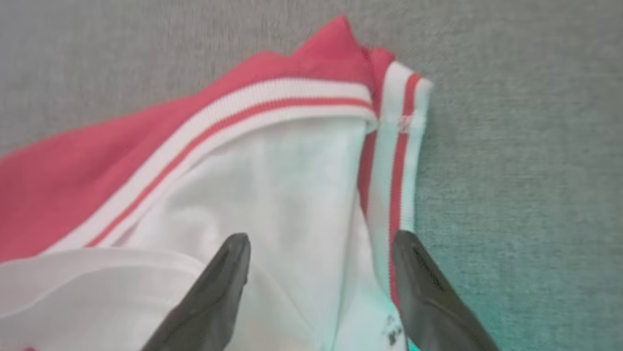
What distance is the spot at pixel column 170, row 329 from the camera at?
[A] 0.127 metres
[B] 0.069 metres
B

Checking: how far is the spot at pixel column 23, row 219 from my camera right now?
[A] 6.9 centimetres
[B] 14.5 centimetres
B

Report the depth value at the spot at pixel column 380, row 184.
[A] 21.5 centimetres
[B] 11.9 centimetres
B

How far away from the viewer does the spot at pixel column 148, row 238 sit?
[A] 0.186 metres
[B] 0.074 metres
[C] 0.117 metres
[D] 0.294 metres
C

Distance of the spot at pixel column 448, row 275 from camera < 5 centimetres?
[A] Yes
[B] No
B

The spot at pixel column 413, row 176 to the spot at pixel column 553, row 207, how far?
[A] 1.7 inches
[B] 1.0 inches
A

